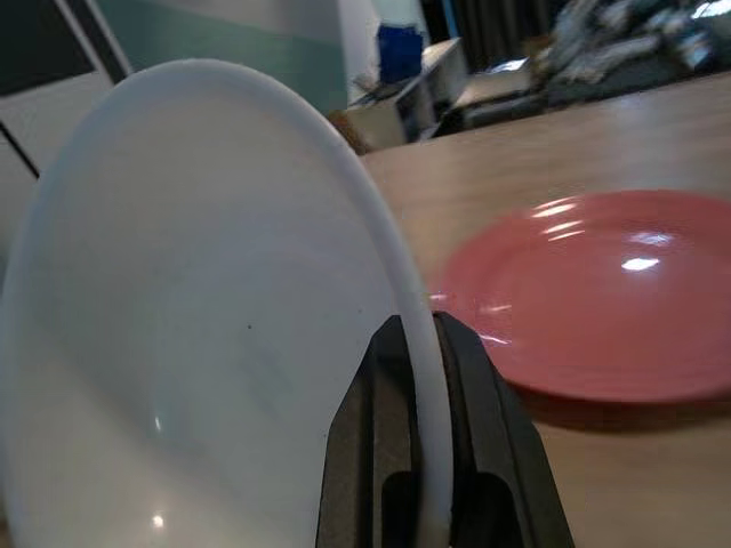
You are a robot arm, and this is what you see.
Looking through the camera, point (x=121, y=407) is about 15 cm away.
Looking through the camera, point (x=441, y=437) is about 7 cm away.
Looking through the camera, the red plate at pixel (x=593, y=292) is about 27 cm away.
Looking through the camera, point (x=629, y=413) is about 20 cm away.
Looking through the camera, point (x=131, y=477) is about 15 cm away.
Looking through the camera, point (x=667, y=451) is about 18 cm away.
